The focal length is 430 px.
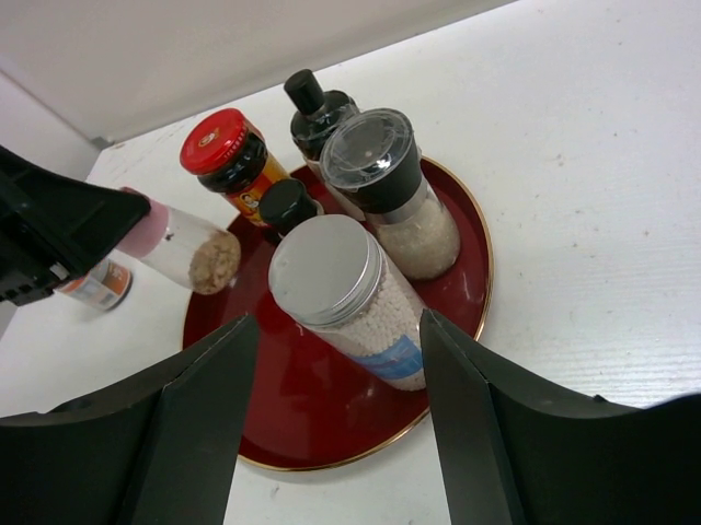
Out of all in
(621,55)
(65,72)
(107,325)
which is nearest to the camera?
(621,55)

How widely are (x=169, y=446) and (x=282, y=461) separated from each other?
267 millimetres

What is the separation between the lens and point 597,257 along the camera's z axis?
30.5 cm

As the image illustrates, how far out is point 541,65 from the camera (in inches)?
16.41

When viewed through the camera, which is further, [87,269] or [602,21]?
[602,21]

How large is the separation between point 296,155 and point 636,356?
0.40 metres

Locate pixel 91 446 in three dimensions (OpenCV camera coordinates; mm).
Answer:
(-35, 24, 56)

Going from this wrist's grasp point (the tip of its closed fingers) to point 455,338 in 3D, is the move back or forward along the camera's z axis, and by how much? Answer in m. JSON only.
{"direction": "back", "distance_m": 0.037}

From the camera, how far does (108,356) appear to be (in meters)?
0.50

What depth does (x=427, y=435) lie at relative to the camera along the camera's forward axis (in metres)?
0.30

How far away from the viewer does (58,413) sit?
0.222 feet

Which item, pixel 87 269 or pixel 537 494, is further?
pixel 87 269

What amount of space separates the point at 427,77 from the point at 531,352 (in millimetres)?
334

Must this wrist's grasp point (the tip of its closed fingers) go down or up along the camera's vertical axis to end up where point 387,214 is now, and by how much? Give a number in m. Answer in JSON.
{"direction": "up", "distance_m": 0.053}

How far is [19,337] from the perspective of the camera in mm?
614

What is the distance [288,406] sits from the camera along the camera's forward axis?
1.163 feet

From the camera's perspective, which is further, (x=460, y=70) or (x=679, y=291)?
(x=460, y=70)

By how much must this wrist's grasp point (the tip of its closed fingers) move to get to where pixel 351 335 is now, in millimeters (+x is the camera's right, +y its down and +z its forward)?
(4, 16, 71)

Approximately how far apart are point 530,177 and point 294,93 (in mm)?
205

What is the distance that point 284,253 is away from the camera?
8.86 inches

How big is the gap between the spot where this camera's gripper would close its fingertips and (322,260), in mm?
67

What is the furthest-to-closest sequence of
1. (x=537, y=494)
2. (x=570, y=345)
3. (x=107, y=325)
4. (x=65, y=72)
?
(x=65, y=72) > (x=107, y=325) > (x=570, y=345) > (x=537, y=494)

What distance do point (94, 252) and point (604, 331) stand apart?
1.083 ft

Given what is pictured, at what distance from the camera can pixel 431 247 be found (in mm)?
321

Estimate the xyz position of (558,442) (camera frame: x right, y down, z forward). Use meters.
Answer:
(0.024, 0.020, 0.049)

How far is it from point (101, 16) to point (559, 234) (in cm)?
68.3

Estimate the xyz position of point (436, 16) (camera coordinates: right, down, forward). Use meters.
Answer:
(0.108, -0.320, 0.547)
